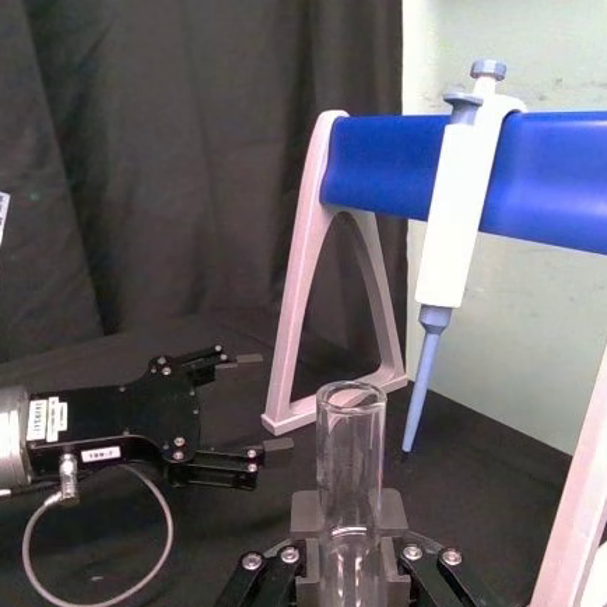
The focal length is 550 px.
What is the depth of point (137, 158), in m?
0.69
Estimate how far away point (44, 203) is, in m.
0.64
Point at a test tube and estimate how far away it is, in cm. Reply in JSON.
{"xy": [358, 495], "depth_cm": 14.0}
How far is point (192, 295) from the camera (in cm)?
80.1
